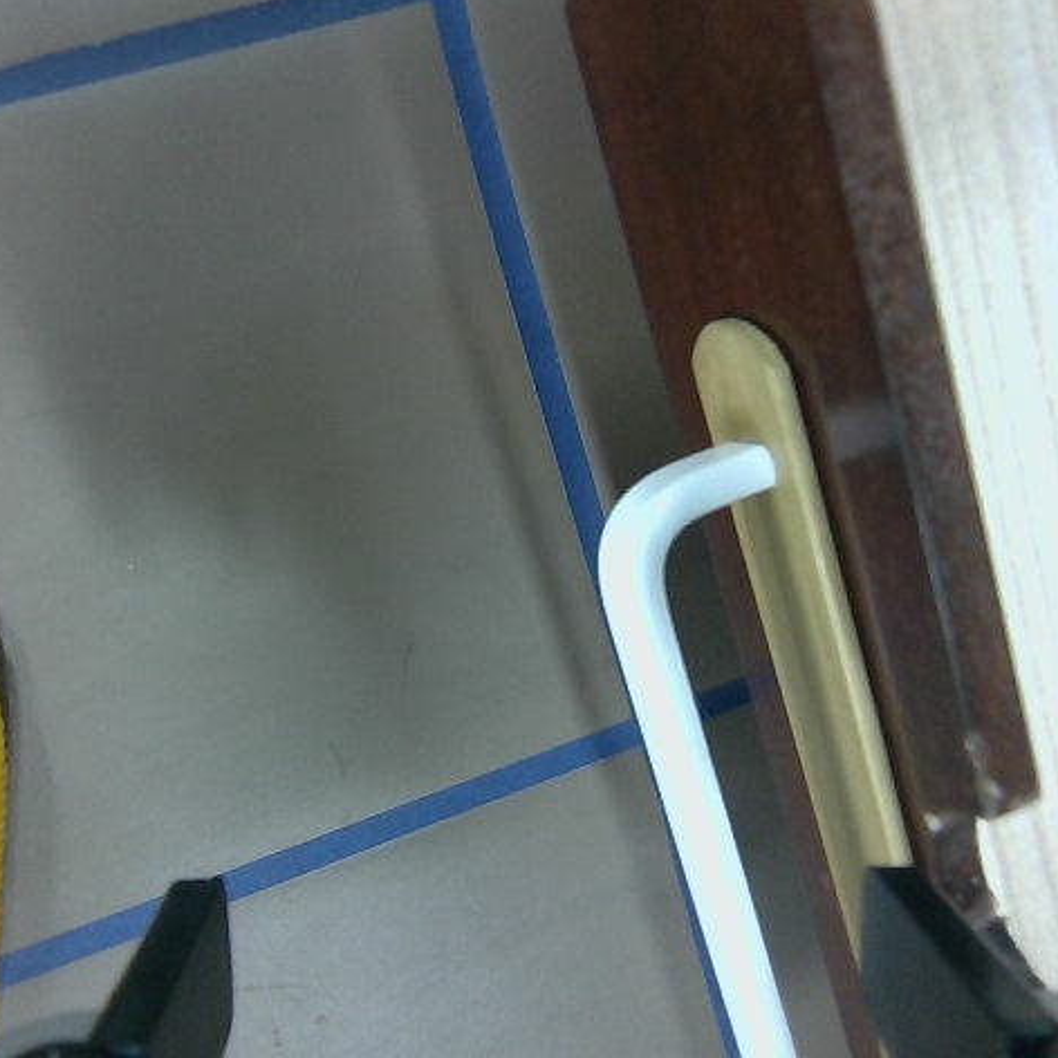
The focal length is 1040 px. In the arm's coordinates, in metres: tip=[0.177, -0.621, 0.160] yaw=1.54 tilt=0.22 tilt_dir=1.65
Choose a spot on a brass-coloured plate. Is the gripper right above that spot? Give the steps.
Brass-coloured plate: at (743, 373)
Where the gripper would land: (381, 663)
Error right in the image ≈ 0.051 m
Error up in the image ≈ 0.082 m
Image right, in the arm's axes = (cos(yaw), sin(yaw)) = (cos(1.54), sin(1.54)) = (0.031, 1.000)
Image up, in the arm's axes = (-sin(yaw), cos(yaw)) = (-1.000, 0.031)
Move = error right × image right + error up × image up = 0.051 × (0.031, 1.000) + 0.082 × (-1.000, 0.031) = (-0.080, 0.054) m
Goal = tip + move = (0.177, -0.621) + (-0.080, 0.054) = (0.097, -0.567) m
Distance to move = √((-0.080)² + 0.054²) = 0.097 m
Lined up (within 0.02 m)? 0.097 ≥ 0.02, so no
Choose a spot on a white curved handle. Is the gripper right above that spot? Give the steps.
White curved handle: at (716, 476)
Where the gripper would land: (381, 663)
Error right in the image ≈ 0.041 m
Error up in the image ≈ 0.062 m
Image right, in the arm's axes = (cos(yaw), sin(yaw)) = (cos(1.54), sin(1.54)) = (0.031, 1.000)
Image up, in the arm's axes = (-sin(yaw), cos(yaw)) = (-1.000, 0.031)
Move = error right × image right + error up × image up = 0.041 × (0.031, 1.000) + 0.062 × (-1.000, 0.031) = (-0.061, 0.043) m
Goal = tip + move = (0.177, -0.621) + (-0.061, 0.043) = (0.116, -0.578) m
Distance to move = √((-0.061)² + 0.043²) = 0.075 m
Lined up (within 0.02 m)? 0.075 ≥ 0.02, so no
